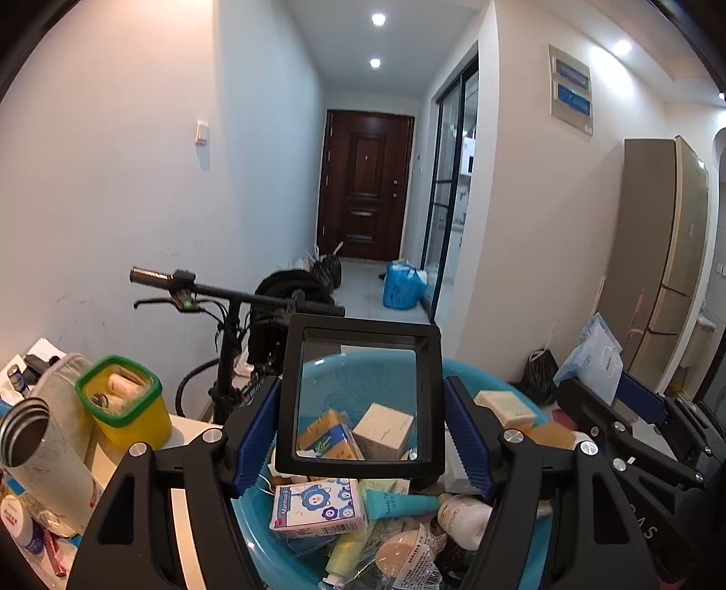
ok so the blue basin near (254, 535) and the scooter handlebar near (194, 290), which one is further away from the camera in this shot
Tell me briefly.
The scooter handlebar, I'd say.
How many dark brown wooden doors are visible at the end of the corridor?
There is one dark brown wooden door at the end of the corridor.
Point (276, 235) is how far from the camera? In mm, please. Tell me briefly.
It's 2057 mm away.
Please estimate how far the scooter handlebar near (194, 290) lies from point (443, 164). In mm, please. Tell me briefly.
About 2414 mm, straight-line.
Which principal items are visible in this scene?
The scene includes a basin filled with boxes and tubes, a handlebar, a small yellow and green container, a refrigerator and a door.
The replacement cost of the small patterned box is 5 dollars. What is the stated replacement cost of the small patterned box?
5 dollars
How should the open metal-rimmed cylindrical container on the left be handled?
It should be gripped gently around its body and kept upright, as its top is open and it may hold contents.
